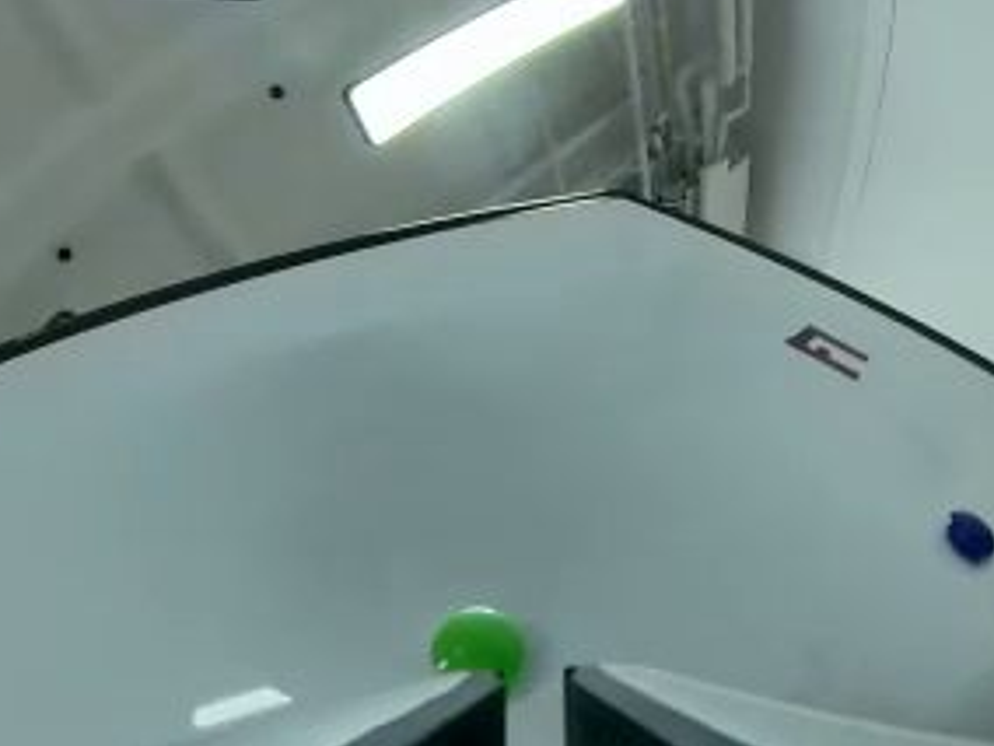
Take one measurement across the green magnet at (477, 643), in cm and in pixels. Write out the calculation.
Actual span ≈ 3.1 cm
Edges: (437, 631), (524, 657)
Apparent span = sqrt((524 - 437)^2 + (657 - 631)^2) = 91 px
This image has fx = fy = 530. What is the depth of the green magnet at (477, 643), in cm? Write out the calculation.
Depth = focal length * actual span / apparent span = 530 * 3.1 / 91 = 18.1 cm
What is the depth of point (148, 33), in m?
1.513
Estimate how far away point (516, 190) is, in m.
2.857
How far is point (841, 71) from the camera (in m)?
2.564
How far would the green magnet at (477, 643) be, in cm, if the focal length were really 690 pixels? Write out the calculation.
Depth = focal length * actual span / apparent span = 690 * 3.1 / 91 = 23.5 cm
